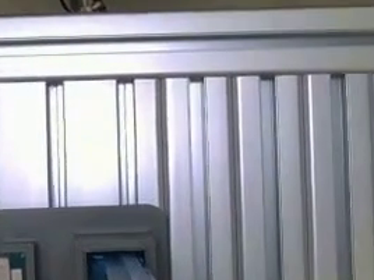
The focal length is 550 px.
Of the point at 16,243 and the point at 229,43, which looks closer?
the point at 16,243

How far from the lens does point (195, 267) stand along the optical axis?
30.6 cm

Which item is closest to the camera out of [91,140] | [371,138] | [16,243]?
[16,243]

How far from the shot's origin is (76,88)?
0.305 m

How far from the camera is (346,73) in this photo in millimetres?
330

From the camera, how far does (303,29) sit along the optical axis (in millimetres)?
326

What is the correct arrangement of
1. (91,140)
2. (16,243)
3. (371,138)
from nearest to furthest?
1. (16,243)
2. (91,140)
3. (371,138)

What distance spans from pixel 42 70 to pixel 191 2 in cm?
92.9

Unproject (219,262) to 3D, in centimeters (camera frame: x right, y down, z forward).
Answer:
(1.8, 6.8, 30.8)

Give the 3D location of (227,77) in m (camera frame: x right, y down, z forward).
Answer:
(0.021, -0.035, 0.320)

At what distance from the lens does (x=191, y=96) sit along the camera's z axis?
31.6cm

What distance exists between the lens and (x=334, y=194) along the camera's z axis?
32.4cm

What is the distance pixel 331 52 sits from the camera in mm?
329

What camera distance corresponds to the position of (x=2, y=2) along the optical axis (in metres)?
1.133

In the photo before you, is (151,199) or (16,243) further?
(151,199)

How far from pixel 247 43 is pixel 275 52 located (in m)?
0.016

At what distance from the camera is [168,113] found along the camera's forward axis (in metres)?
0.312

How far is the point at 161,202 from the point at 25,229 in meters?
0.076

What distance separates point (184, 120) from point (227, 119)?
2.4 cm

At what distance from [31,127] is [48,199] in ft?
0.137

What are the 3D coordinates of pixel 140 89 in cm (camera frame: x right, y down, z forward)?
(-2.7, -2.8, 31.0)

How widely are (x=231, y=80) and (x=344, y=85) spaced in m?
0.065

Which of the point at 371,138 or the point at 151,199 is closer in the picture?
the point at 151,199
